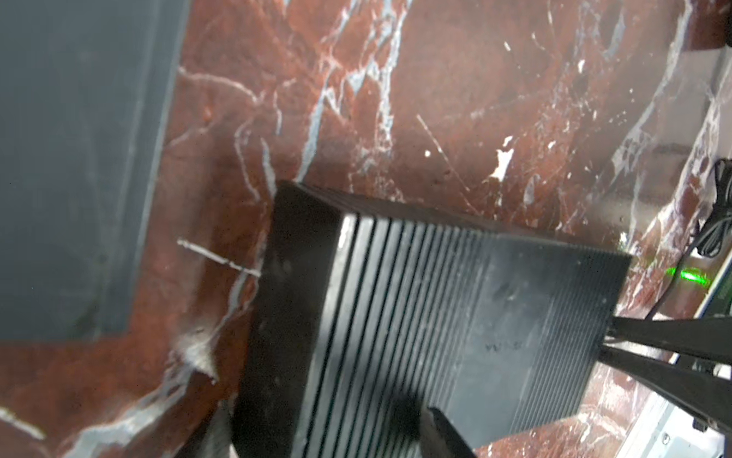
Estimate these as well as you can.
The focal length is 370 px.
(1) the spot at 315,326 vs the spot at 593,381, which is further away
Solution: The spot at 593,381 is farther.
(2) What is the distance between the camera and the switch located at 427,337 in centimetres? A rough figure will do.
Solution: About 9 centimeters from the camera.
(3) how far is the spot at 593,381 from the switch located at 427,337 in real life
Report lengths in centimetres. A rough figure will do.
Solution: Estimated: 21 centimeters.
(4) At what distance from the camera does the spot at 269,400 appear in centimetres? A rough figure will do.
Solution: It's about 8 centimeters away.
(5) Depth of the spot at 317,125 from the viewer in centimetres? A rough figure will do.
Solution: Roughly 9 centimeters from the viewpoint.
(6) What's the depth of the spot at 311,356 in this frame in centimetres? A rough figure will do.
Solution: I'd estimate 7 centimeters.
